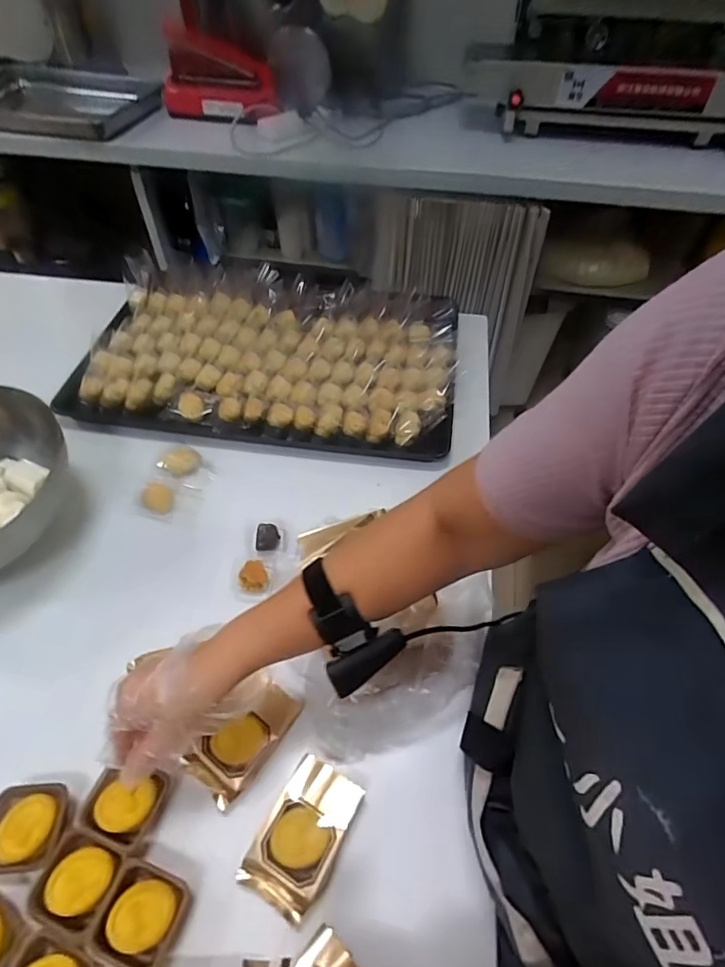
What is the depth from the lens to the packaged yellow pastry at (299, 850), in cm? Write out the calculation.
Edge pixels: (345, 775), (269, 905)
Physical span across the line of sight ≈ 13.3 cm
Span in the image = sqrt((345 - 269)^2 + (905 - 775)^2) = 151 px
Focal length ≈ 510 px
Depth = focal length * physical span / span in the image = 510 * 13.3 / 151 = 44.9 cm
